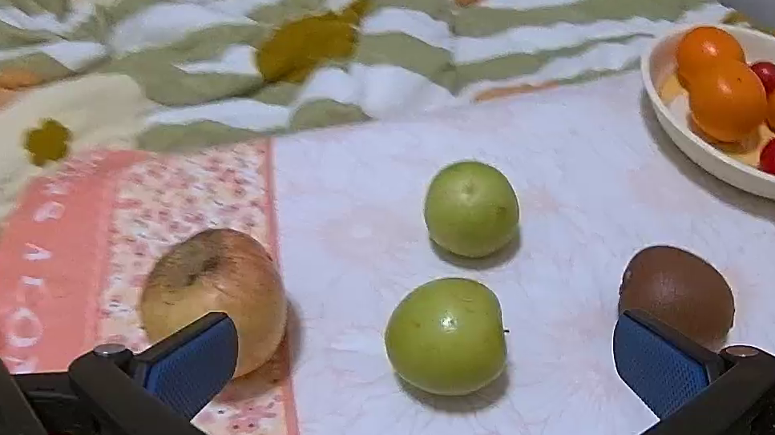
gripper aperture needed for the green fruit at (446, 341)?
It measures about 51 millimeters.
